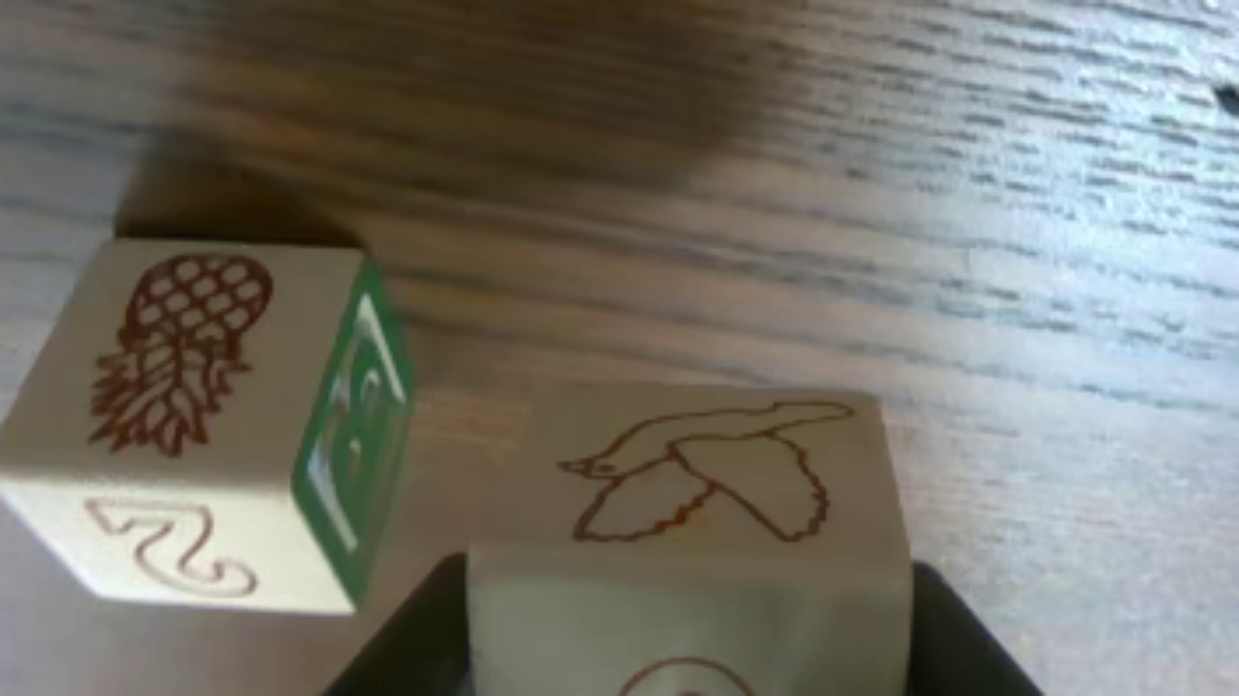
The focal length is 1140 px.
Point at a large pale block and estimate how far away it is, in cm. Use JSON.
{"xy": [194, 456], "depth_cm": 10.8}
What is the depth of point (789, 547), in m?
0.079
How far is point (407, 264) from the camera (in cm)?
12.7
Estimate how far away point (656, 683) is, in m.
0.079
